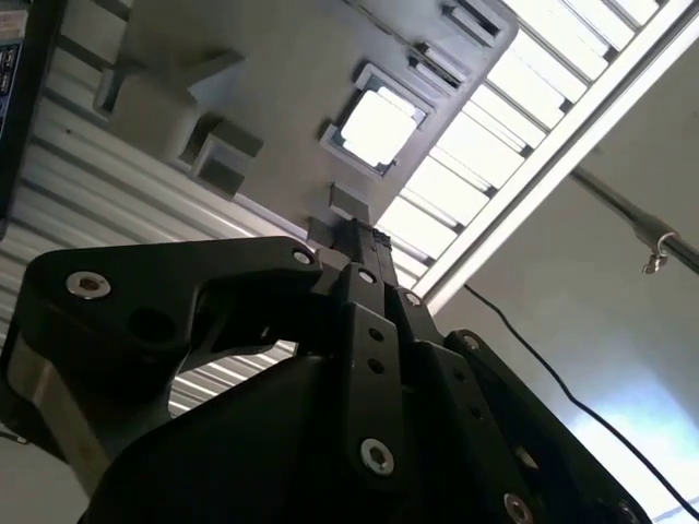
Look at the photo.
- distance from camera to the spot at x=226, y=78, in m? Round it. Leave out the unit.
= 0.26
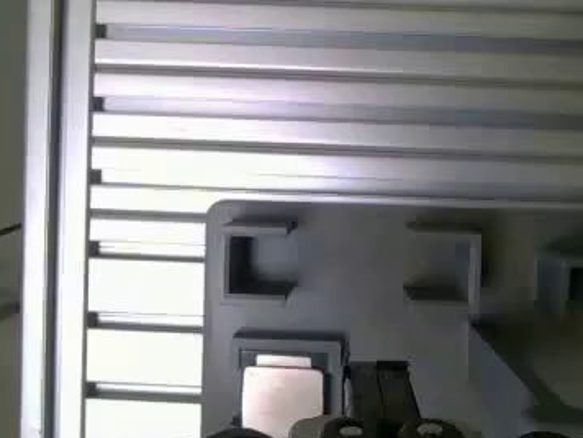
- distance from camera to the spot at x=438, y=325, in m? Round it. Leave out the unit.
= 0.35
